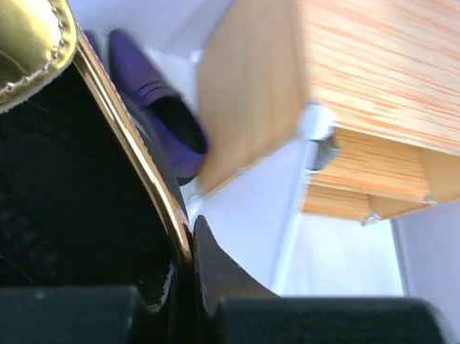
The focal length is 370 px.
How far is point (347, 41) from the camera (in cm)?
45.8
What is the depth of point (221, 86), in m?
0.60
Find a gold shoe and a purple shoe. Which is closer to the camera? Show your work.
Gold shoe: at (27, 195), depth ≈ 13.3 cm
Purple shoe: at (182, 138), depth ≈ 59.3 cm
Compare the depths: 13.3 < 59.3
Closer to the camera: gold shoe
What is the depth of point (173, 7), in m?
0.62
